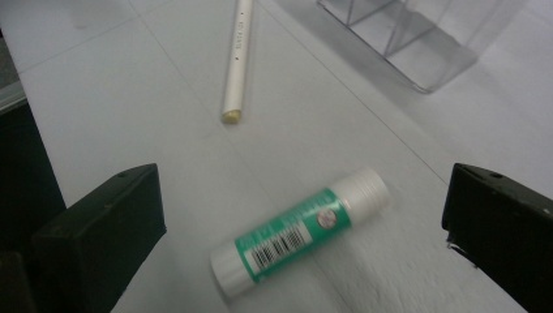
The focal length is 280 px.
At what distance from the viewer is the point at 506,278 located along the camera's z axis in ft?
0.23

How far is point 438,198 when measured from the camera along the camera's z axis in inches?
6.70

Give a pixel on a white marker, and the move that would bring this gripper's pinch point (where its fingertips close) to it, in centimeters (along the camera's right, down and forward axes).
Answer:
(236,59), offset (-3.8, -7.8, 9.7)

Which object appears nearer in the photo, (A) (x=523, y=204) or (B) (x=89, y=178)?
(A) (x=523, y=204)

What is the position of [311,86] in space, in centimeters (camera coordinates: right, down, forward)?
(2.6, -5.1, 20.8)

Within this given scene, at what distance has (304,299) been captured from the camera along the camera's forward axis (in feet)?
0.50

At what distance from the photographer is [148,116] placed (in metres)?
0.20

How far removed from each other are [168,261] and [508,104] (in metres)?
0.24

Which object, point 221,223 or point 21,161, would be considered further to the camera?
point 21,161

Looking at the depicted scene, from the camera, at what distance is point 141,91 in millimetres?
214

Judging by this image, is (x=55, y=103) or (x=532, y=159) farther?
(x=55, y=103)

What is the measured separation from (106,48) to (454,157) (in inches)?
10.85

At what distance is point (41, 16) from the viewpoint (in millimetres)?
253

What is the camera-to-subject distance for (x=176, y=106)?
207 mm

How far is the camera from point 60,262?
0.06 m

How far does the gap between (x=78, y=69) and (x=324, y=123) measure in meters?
0.20

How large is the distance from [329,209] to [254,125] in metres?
0.08

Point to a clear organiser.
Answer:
(418, 39)

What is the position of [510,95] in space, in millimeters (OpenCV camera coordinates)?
(165, -42, 198)
